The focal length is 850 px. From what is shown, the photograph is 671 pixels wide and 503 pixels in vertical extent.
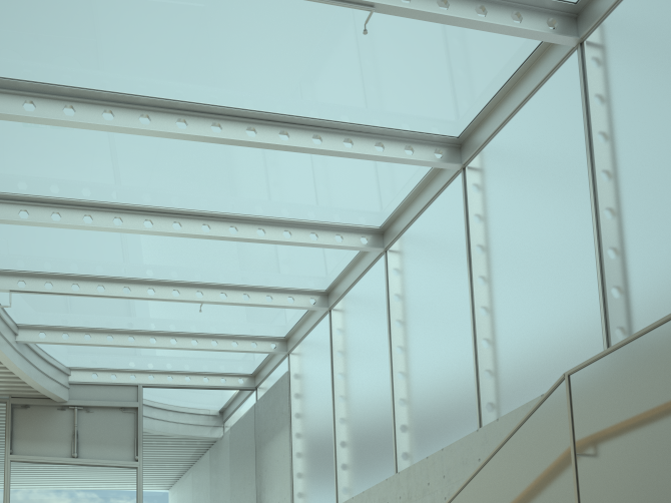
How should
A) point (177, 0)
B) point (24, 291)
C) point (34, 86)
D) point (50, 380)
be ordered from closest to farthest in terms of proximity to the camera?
point (177, 0)
point (34, 86)
point (24, 291)
point (50, 380)

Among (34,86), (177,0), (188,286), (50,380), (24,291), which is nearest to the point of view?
(177,0)

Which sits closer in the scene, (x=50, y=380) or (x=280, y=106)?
(x=280, y=106)

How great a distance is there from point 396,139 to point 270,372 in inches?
236

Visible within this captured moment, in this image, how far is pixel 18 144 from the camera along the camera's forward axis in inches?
313

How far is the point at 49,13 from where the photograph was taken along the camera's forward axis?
6652 millimetres

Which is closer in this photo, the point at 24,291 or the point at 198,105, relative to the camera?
the point at 198,105

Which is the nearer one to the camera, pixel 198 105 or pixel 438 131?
pixel 198 105

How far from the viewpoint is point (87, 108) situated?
7.47 m

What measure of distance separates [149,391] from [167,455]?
3.56 feet

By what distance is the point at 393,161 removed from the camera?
846cm

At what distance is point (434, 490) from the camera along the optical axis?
8.00 m

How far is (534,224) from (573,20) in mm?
1425

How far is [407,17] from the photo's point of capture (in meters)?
6.80

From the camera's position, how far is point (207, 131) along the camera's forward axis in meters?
7.80

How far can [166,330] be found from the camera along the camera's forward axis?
12.2 m

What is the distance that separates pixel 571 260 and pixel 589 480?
3361 millimetres

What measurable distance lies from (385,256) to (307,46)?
10.7 ft

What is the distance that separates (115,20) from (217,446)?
821 cm

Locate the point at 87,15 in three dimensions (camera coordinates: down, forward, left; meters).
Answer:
(-1.55, 6.72, 1.74)

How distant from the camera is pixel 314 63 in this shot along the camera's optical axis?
7483 millimetres

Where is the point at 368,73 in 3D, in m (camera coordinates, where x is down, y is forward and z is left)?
(-1.33, 7.68, -0.25)

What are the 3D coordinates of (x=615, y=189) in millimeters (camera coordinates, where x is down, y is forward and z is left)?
(-377, 6492, -1935)
